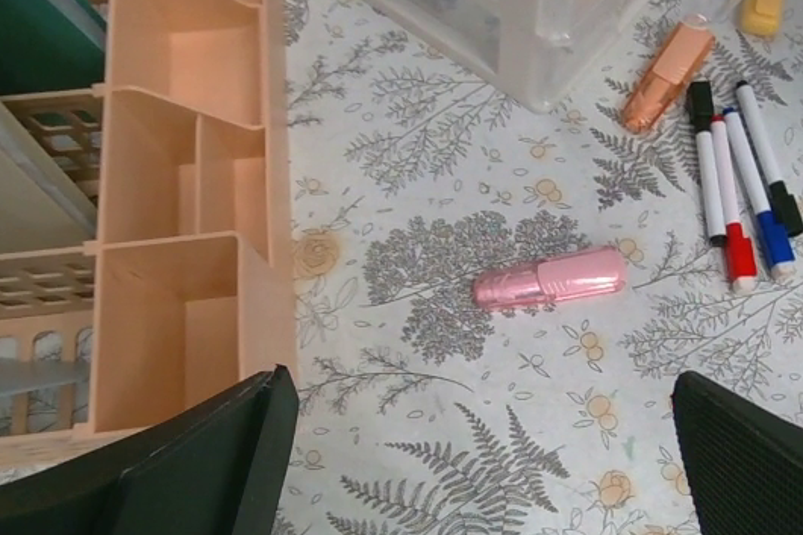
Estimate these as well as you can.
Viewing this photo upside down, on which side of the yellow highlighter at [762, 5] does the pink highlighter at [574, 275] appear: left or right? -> right
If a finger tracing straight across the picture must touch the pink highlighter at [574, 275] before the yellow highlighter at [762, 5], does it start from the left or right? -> left
